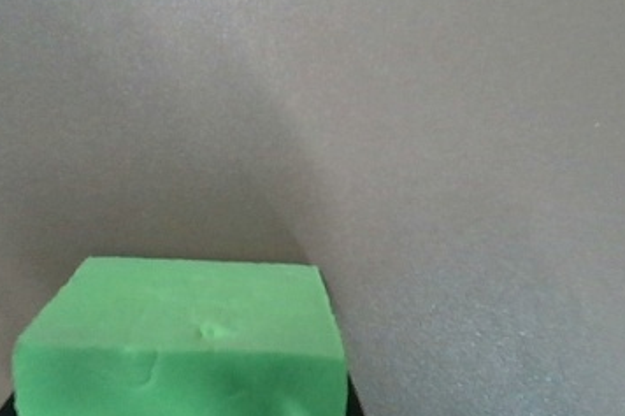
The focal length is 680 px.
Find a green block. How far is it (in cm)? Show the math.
Position in the image: (179, 383)
Endpoints: (18, 412), (343, 412)
Size in pixels = 343 - 18 = 325 px
Actual size ~ 5.6 cm
Distance from the camera = focal length * actual size / size in pixels = 680 * 5.6 / 325 = 11.7 cm
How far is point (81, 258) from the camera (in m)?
0.181
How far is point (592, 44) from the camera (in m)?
0.172
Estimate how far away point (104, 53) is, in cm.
17.5
